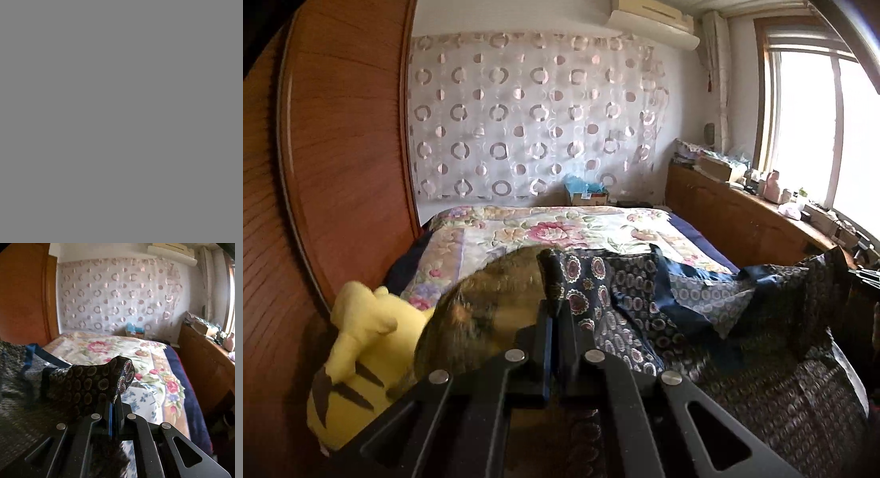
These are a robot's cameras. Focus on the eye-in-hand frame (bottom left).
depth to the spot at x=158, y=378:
83.8 cm
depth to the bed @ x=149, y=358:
108.0 cm
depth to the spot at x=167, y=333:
193.8 cm
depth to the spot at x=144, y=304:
175.7 cm
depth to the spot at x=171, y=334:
193.3 cm
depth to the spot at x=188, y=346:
155.9 cm
